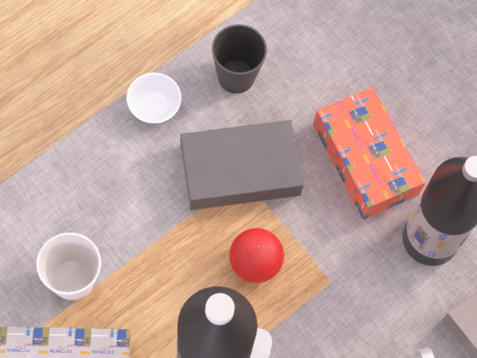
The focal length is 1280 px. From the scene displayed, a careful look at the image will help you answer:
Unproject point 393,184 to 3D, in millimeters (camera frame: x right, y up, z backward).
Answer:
(233, -8, -1923)

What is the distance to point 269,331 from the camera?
1.895 metres

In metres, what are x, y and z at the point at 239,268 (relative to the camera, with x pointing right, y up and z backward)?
(0.002, -0.131, -1.868)

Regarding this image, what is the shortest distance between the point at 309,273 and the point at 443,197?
0.294 meters

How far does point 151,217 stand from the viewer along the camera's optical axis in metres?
1.947

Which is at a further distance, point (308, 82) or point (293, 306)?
point (308, 82)

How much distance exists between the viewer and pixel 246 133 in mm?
1951

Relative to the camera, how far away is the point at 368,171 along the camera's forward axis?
6.327ft

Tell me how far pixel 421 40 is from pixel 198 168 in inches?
17.17

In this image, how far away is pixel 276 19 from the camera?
207.3cm

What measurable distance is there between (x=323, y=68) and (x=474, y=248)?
37.1 centimetres

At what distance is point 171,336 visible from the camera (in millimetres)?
1885

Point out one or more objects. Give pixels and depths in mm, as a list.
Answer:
- box [241, 165]: 1933 mm

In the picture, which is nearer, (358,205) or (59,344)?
(59,344)

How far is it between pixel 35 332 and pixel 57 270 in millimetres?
110

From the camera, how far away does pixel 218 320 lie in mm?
1331

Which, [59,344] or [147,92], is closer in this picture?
[59,344]

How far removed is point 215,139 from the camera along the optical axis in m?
1.945
